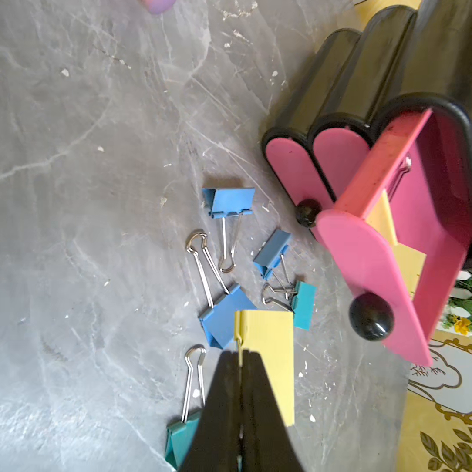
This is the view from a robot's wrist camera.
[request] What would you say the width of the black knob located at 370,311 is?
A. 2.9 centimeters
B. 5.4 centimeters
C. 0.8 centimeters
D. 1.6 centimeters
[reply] A
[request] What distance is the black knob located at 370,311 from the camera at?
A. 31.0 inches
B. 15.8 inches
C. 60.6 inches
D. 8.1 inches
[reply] D
